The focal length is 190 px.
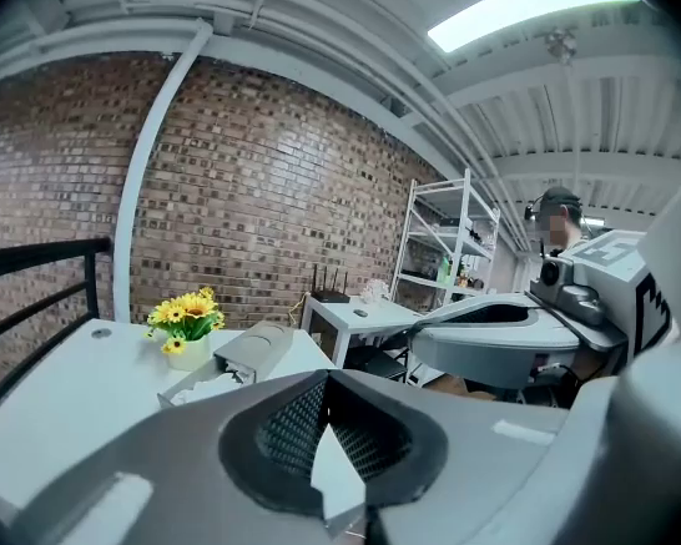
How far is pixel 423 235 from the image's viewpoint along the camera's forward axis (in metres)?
1.758

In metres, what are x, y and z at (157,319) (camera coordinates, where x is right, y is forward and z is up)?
(-0.398, 0.300, -0.101)

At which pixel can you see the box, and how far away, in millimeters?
(262, 342), 456 millimeters

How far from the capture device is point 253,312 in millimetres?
1245

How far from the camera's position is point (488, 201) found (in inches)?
119.90

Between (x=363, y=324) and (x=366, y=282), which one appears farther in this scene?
(x=366, y=282)

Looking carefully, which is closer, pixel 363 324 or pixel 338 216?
pixel 363 324

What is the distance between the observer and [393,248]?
1.863 meters

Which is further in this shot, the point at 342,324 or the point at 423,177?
the point at 423,177

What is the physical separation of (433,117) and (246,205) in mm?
1872

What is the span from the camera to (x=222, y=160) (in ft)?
3.203

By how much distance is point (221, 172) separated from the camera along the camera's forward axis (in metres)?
0.990

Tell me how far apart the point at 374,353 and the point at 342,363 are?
44.5 centimetres

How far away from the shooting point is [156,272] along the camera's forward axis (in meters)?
0.869

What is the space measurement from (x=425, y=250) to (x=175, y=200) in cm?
241.4

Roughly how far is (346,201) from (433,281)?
3.537 feet

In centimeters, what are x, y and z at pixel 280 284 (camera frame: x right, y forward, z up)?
(-43.8, 131.9, -8.9)

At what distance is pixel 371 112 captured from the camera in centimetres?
147.2
